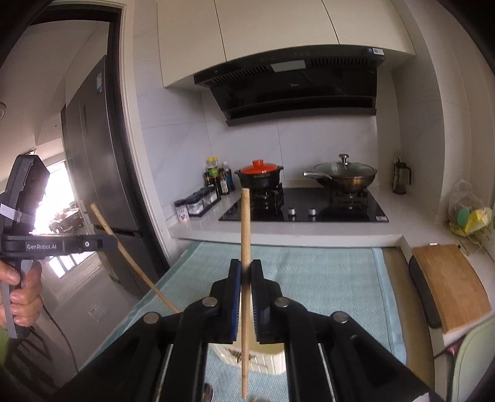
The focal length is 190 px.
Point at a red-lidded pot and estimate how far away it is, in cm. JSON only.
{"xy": [260, 175], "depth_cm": 88.3}
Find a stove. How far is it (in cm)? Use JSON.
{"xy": [279, 204], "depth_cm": 94.1}
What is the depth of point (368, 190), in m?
0.920
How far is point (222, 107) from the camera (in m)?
0.976
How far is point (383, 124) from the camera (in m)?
0.811
